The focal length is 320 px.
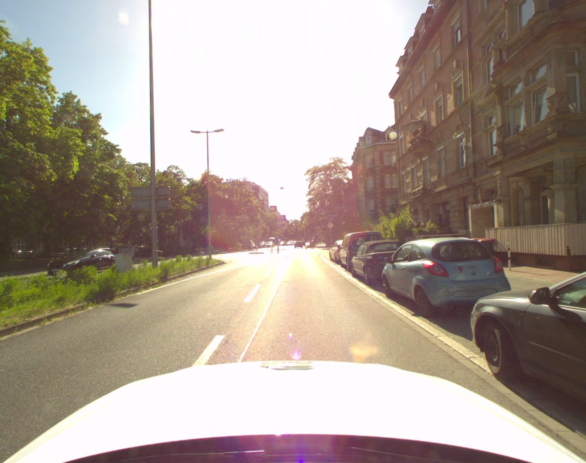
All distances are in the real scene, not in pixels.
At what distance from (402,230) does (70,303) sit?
757 inches

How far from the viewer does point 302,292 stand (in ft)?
30.7

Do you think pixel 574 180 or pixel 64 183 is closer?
pixel 574 180

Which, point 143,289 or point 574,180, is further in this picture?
point 574,180

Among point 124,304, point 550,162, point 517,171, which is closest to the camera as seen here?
point 124,304

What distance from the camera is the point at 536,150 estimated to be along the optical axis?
11862 mm

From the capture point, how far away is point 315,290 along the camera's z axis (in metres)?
9.85

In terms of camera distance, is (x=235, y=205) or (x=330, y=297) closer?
(x=330, y=297)

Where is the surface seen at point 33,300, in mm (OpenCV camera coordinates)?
(-5309, 1401, 6366)

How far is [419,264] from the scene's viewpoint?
6.54 metres

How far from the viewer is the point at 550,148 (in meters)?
11.4

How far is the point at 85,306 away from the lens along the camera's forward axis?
7.23 metres

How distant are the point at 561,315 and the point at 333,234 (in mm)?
61458

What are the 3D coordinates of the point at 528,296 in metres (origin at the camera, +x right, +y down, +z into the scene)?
(2.07, 0.57, 2.91)

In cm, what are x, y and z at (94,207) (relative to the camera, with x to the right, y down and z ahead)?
(-1906, -224, 3036)

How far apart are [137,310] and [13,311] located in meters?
2.24

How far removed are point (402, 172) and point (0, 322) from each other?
103 feet

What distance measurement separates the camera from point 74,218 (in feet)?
96.3

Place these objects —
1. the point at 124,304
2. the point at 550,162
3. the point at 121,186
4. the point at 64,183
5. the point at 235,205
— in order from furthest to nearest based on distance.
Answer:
the point at 235,205, the point at 121,186, the point at 64,183, the point at 550,162, the point at 124,304

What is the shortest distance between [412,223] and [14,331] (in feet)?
78.5

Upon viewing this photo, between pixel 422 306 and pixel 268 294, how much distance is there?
432cm

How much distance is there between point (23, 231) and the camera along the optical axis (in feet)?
91.8

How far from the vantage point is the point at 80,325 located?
229 inches
